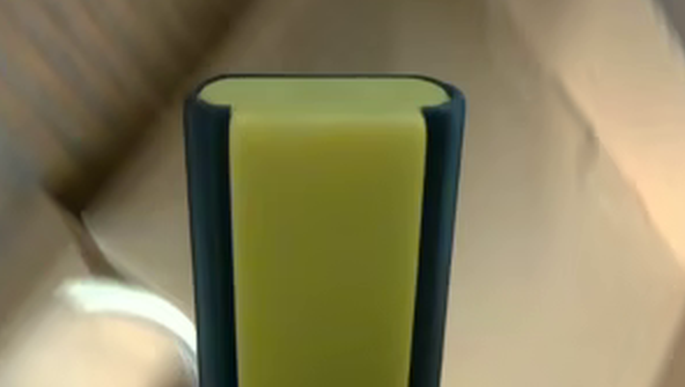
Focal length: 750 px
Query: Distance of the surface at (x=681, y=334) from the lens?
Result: roughly 39.7 cm
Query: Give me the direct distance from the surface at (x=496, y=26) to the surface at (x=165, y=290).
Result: roughly 16.9 cm
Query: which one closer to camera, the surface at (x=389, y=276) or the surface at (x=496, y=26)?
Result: the surface at (x=389, y=276)
